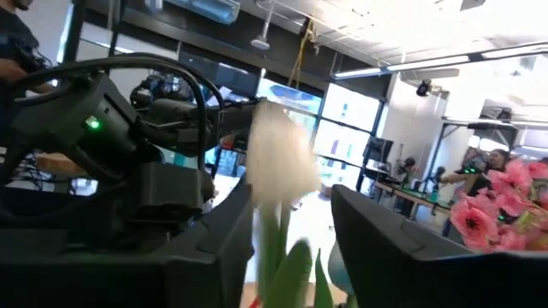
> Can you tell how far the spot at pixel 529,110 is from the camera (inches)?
168.0 inches
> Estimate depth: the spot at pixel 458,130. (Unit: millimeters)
4313 millimeters
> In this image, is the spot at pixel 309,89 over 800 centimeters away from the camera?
no
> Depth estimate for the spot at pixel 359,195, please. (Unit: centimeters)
9.3 centimeters
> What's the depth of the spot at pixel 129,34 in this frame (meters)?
4.102 meters
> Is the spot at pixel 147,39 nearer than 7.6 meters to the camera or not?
yes
